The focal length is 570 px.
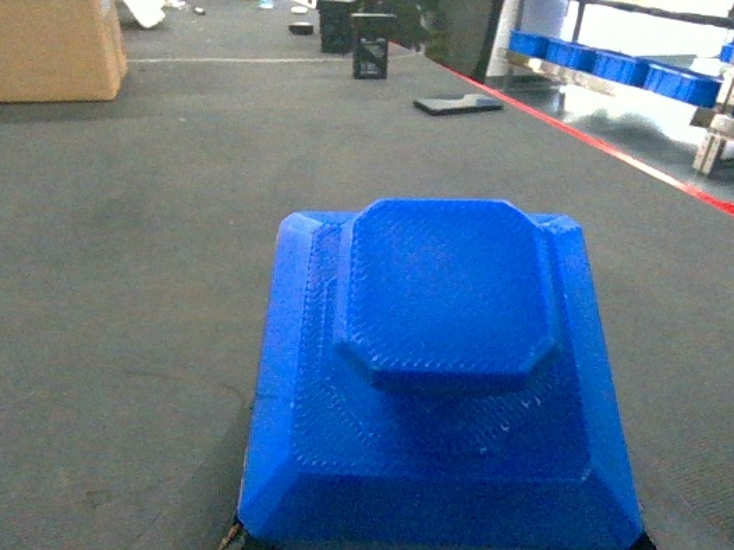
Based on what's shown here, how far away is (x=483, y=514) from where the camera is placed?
65 mm

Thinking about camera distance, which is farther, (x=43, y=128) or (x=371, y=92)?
(x=371, y=92)

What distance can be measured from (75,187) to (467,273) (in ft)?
2.43

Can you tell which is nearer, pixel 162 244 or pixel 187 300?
pixel 187 300

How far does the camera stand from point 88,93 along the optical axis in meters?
1.01

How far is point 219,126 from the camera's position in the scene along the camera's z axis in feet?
3.06

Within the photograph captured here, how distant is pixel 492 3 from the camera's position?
1.93 m

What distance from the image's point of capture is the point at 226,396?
15.68 inches

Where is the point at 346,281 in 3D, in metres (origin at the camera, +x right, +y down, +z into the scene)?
(-0.002, 0.001, 0.064)

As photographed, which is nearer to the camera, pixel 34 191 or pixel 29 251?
pixel 29 251

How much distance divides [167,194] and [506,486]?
2.274 feet

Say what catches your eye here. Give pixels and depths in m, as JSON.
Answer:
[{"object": "grey worktop", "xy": [81, 287], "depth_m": 0.507}]

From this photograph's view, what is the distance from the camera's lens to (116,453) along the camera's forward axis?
1.152 feet

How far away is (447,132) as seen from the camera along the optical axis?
963mm

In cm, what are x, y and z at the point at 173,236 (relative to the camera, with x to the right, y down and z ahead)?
(-20.5, -4.1, 59.9)

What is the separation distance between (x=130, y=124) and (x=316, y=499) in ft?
3.18

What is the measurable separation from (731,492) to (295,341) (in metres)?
0.39

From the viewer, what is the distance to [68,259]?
54.8 cm
